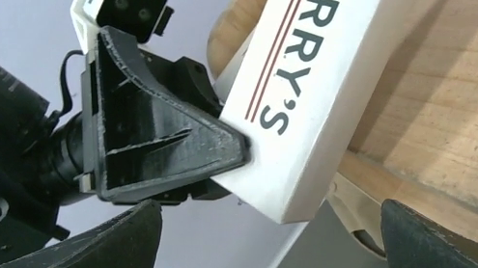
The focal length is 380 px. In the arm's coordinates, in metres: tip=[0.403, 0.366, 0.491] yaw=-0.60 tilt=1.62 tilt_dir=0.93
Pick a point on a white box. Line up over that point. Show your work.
White box: pixel (328, 32)
Going straight down, the gripper lands at: (335, 250)
Gap right in the picture ≈ 0.047 m
Gap up in the picture ≈ 0.053 m
Picture right, in the arm's axes = (cos(yaw), sin(yaw)) = (cos(-0.60), sin(-0.60)) = (0.825, -0.565)
Picture up, in the arm's axes = (-sin(yaw), cos(yaw)) = (0.565, 0.825)
Move = gap right × picture right + gap up × picture up = 0.047 × (0.825, -0.565) + 0.053 × (0.565, 0.825) = (0.069, 0.017) m
Target = tip + move = (0.403, 0.366) + (0.069, 0.017) = (0.472, 0.383) m
Distance to move = √(0.069² + 0.017²) = 0.071 m
Lined up before moving (within 0.02 m)? 0.071 ≥ 0.02, so no
